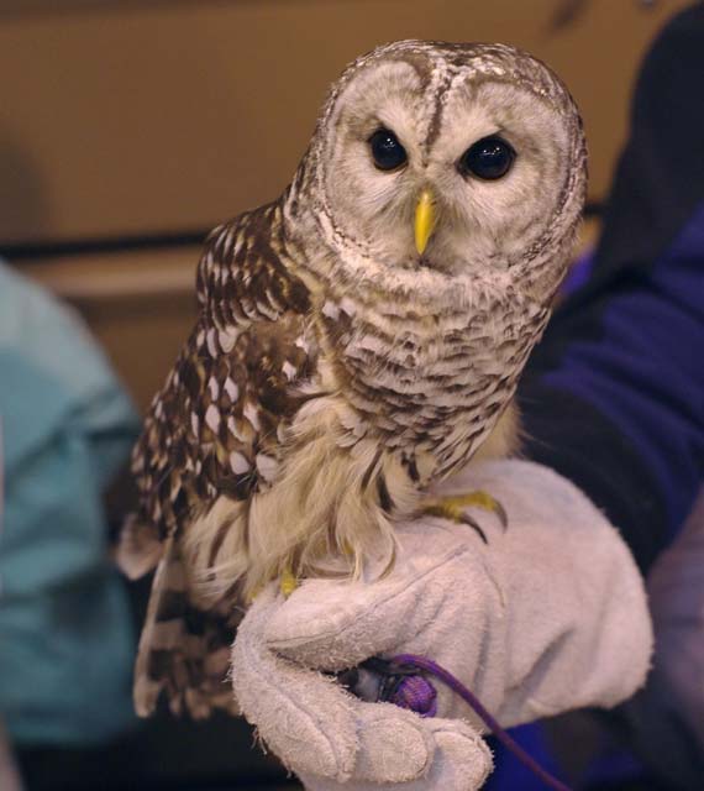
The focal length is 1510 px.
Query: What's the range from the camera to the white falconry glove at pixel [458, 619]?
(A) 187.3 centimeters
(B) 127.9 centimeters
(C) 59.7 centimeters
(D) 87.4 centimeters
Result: D
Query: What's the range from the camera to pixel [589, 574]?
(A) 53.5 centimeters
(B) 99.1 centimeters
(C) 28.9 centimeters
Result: B
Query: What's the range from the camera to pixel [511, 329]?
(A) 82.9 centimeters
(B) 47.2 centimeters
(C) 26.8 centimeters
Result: A
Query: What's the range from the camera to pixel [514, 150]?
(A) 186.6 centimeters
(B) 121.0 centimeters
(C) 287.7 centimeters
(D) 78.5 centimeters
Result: D
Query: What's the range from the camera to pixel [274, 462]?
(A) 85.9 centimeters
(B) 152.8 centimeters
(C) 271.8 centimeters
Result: A
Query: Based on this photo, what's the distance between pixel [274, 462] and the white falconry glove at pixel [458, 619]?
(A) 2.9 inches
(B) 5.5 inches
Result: B
